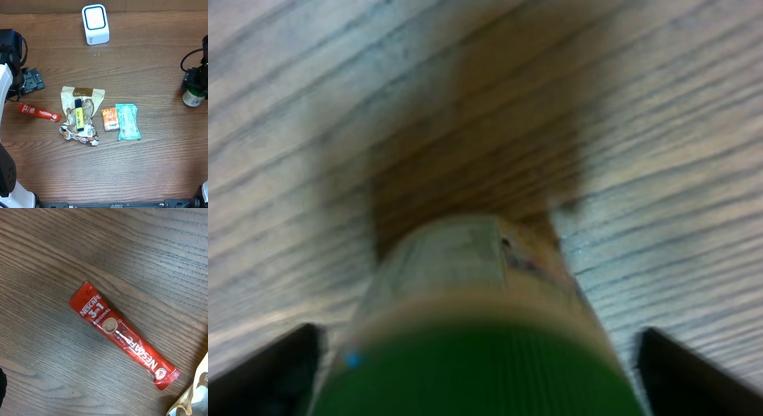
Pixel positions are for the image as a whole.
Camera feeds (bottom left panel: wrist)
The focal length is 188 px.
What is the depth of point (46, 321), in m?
0.229
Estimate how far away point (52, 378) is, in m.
0.252
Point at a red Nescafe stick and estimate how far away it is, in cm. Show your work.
Location: (125, 342)
Opposite edges: (76, 291), (170, 383)
Span in the image = sqrt((170 - 76)^2 + (383 - 291)^2) = 132 px
True span ≈ 15.7 cm
Depth = focal length * true span / span in the image = 188 * 15.7 / 132 = 22.4 cm
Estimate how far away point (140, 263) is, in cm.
20.0
